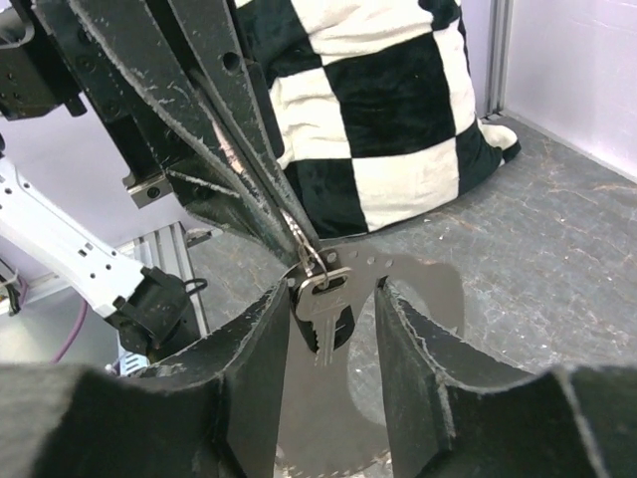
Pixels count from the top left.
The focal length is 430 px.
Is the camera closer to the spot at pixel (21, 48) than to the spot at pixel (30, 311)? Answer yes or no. yes
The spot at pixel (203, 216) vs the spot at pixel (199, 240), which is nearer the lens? It's the spot at pixel (203, 216).
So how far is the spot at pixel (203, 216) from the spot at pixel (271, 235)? Somewhere around 5.2 cm.
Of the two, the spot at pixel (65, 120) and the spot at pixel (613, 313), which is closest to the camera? I'd say the spot at pixel (613, 313).
